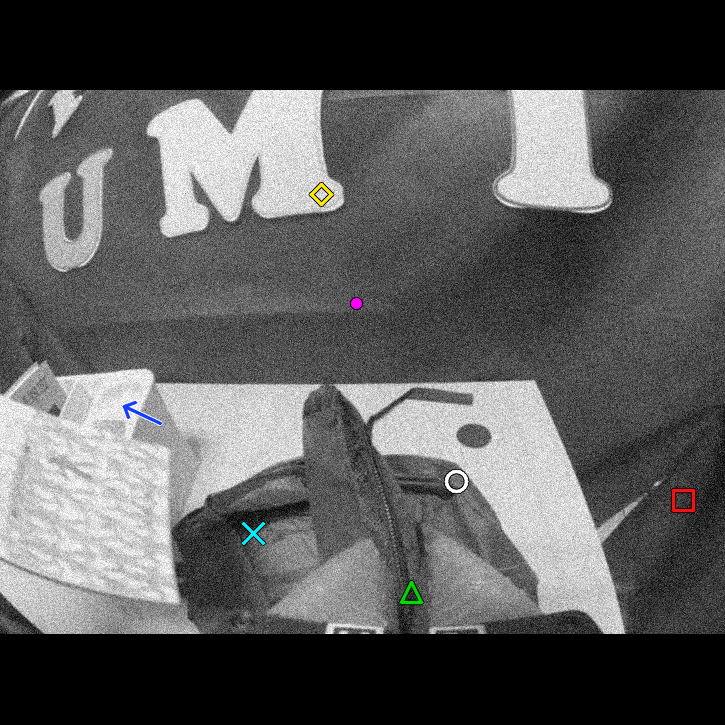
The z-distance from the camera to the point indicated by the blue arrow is 45.9 centimetres.
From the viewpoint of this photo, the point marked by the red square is 55.6 centimetres away.
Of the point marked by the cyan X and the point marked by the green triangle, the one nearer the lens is the point marked by the green triangle.
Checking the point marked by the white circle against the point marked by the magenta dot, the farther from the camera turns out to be the point marked by the magenta dot.
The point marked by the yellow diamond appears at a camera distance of 50.3 centimetres.
